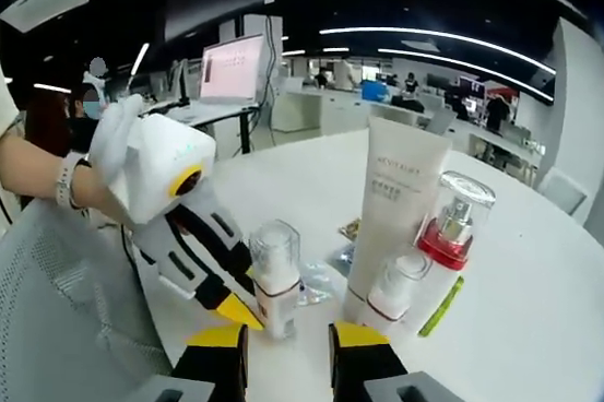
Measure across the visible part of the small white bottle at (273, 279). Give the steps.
True size ≈ 3.2 cm
Opposite edges: (253, 279), (299, 279)
Apparent size = 299 - 253 = 46 px
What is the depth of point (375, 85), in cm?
225.4
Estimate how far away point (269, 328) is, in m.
0.186
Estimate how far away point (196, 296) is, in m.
0.166
